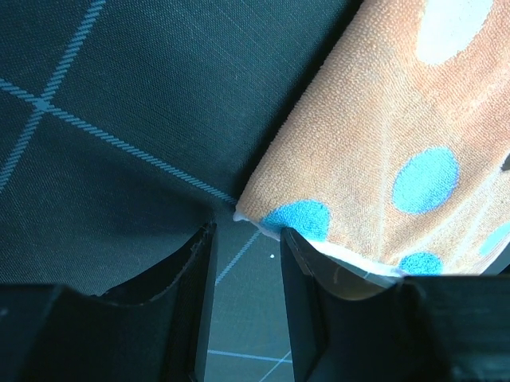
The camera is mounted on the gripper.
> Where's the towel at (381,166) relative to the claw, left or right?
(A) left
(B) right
B
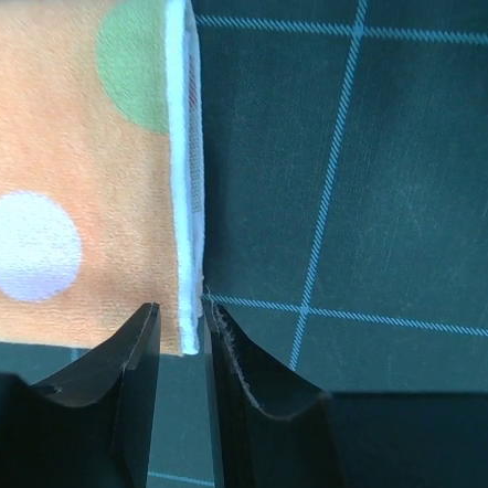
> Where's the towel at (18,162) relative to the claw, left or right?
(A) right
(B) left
B
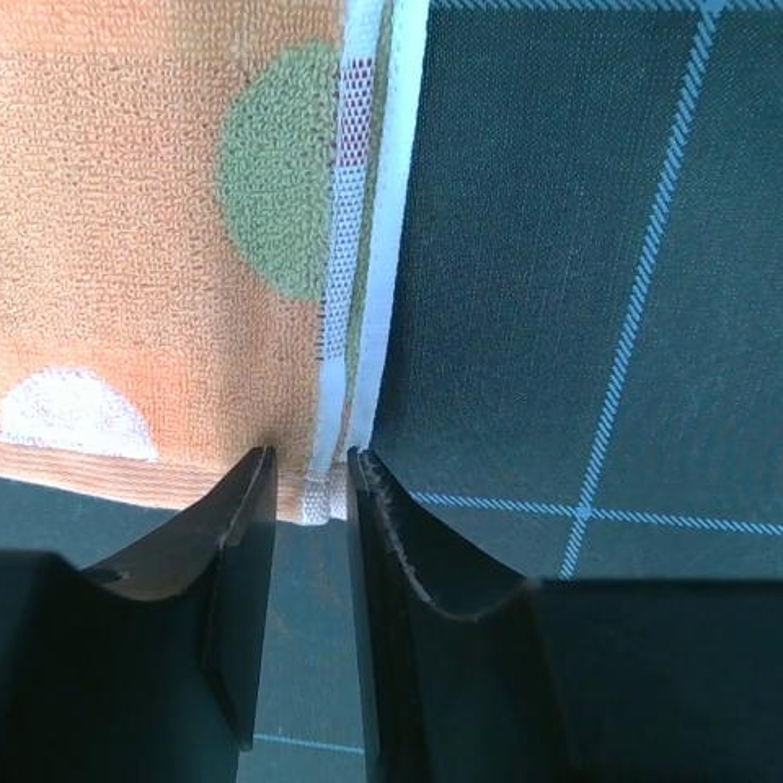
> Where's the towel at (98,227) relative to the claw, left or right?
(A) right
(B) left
B
